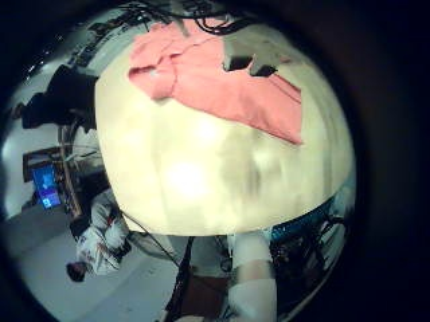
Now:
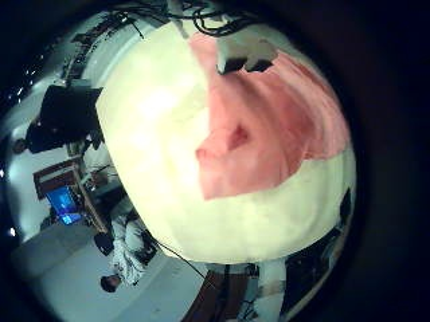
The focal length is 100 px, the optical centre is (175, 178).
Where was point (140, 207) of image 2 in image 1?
[110, 166]
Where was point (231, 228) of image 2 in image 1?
[187, 172]
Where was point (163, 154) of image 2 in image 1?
[134, 108]
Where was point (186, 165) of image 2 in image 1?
[149, 112]
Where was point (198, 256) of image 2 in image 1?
[159, 224]
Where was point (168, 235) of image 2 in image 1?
[131, 196]
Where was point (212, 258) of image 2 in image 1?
[174, 225]
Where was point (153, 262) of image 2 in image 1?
[129, 260]
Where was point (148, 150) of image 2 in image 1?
[125, 108]
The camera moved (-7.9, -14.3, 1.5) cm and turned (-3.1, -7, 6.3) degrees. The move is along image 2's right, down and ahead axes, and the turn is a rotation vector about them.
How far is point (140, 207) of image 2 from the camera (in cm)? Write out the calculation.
Match in image 1: (110, 166)
Lens distortion: too large to triangulate
Estimated depth ~ 34.6 cm
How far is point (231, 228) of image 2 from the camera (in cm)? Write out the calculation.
Match in image 1: (187, 172)
Lens distortion: too large to triangulate
Estimated depth ~ 19.6 cm
